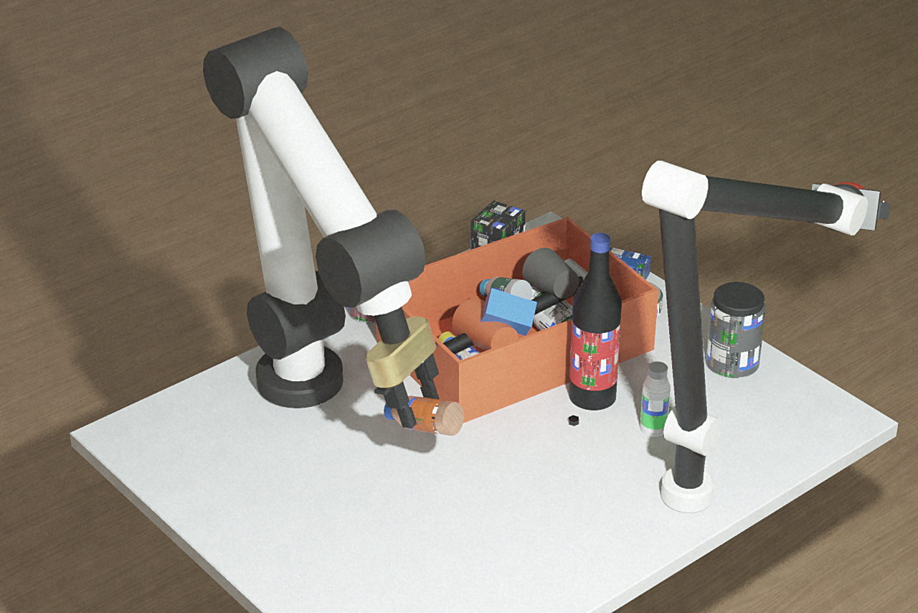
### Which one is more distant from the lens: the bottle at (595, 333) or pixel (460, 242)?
pixel (460, 242)

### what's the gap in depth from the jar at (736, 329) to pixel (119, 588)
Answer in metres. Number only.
0.59

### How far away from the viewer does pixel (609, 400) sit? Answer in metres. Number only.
3.12

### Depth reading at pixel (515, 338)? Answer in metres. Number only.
3.12

